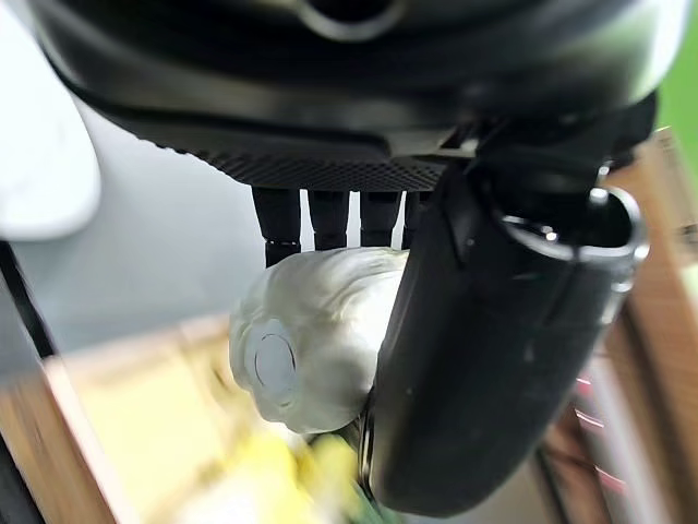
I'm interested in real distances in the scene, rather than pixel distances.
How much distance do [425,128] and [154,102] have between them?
0.042m

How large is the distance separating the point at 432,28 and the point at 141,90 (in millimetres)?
42

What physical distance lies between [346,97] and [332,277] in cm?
6.0

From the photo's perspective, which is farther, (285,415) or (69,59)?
(285,415)

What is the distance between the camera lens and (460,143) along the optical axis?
0.178 feet

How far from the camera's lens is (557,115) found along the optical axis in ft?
0.153

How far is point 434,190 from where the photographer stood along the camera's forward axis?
0.186 feet

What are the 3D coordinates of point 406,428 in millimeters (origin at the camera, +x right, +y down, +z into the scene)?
(8, 30, 64)

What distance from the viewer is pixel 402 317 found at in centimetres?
6.1

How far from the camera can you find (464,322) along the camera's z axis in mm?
50

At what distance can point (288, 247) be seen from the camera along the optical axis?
146 mm

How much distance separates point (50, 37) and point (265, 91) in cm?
3.1

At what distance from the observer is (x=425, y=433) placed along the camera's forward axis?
6.1 cm

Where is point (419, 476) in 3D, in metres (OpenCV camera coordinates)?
(0.011, 0.042, 0.068)

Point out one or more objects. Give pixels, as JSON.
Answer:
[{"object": "whitish stem", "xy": [311, 333]}]

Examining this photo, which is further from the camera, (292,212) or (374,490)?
(292,212)

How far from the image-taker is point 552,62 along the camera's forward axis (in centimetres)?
4.2

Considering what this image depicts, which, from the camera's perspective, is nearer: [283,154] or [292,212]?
[283,154]
